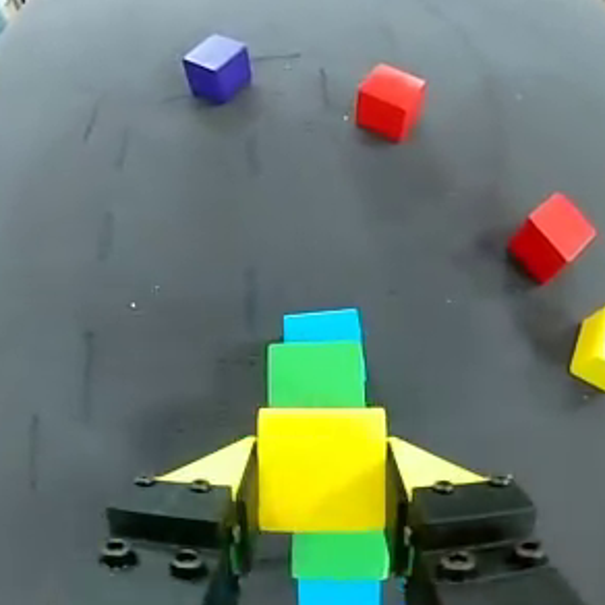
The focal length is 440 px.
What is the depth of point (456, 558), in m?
0.06
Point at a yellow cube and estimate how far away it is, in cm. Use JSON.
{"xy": [322, 454], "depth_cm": 10.2}
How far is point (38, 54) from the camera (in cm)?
30.6
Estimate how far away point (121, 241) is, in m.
0.22
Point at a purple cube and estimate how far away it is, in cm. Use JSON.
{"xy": [220, 61], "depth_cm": 23.8}
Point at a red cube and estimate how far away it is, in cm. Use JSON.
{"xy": [556, 233], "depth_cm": 19.3}
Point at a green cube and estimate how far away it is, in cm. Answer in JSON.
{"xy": [311, 373], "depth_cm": 13.7}
